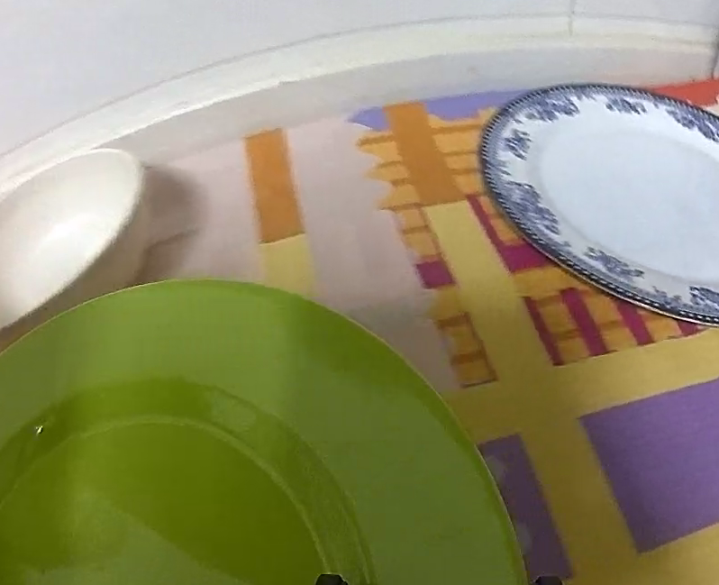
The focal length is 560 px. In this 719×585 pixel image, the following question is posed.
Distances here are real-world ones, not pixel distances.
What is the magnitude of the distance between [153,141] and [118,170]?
5.5 cm

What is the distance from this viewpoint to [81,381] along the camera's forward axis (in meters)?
0.156

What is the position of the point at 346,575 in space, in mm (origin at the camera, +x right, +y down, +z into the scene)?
(-4, 61, 110)

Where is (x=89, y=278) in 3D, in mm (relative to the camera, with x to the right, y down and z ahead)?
(-115, -12, 219)

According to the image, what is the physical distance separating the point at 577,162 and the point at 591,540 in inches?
8.36

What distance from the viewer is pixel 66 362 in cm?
15.9

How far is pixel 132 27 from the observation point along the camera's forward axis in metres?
0.278

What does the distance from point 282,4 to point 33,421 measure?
25.5 cm

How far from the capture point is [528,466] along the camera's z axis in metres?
0.184

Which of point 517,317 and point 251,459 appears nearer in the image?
point 251,459

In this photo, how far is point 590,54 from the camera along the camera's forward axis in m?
0.333

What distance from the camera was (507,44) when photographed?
327mm

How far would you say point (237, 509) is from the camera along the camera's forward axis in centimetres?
13.3

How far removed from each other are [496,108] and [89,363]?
27.5 centimetres

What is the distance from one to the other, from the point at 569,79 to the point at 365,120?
0.143m

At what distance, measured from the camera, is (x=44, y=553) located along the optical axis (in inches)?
5.38

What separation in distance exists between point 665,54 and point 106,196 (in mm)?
373

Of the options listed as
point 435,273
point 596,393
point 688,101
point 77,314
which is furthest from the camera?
point 688,101

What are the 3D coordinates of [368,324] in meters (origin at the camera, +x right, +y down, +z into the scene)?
(0.004, 0.014, 0.236)

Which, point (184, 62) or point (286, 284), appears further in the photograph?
point (184, 62)

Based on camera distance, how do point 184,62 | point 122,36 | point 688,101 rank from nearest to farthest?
point 122,36 → point 184,62 → point 688,101

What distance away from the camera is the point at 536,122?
0.314 meters

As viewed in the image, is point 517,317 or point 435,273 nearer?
point 517,317
